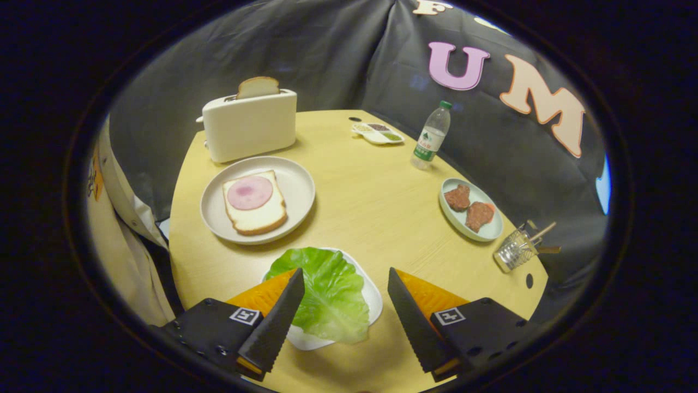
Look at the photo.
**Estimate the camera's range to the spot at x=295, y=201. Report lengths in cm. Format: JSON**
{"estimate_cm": 29.0}

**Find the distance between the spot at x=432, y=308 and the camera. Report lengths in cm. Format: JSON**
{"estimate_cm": 7.7}

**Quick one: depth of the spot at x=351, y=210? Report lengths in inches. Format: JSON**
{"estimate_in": 12.4}

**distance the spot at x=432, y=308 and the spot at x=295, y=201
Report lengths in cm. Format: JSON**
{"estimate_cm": 26.6}

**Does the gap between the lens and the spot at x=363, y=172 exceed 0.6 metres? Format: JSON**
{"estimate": false}

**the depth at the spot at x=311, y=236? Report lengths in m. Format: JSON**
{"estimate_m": 0.264}

